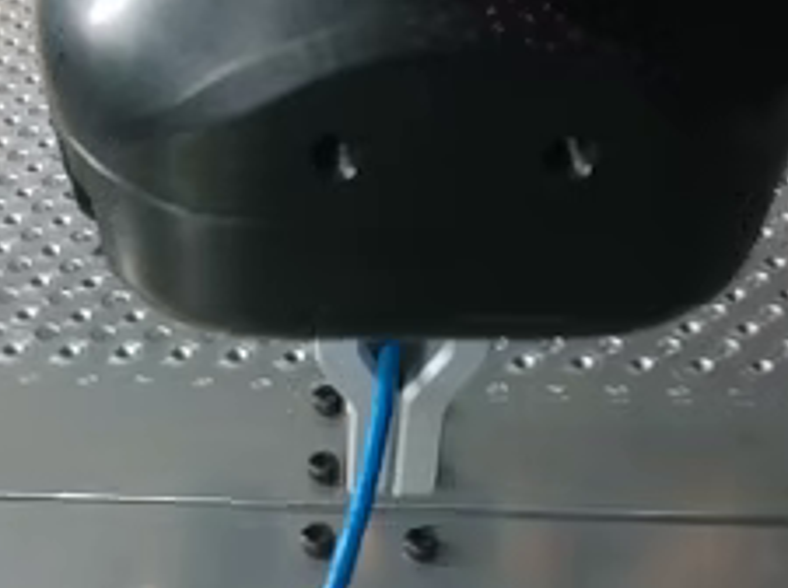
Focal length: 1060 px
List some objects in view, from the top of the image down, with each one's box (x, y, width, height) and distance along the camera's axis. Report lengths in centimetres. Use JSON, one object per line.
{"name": "black bolt", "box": [312, 385, 31, 31], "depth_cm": 34.8}
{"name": "black bolt", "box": [308, 452, 32, 34], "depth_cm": 33.2}
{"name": "black bolt", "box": [301, 522, 35, 38], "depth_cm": 30.7}
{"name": "black bolt", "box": [403, 525, 38, 39], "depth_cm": 30.8}

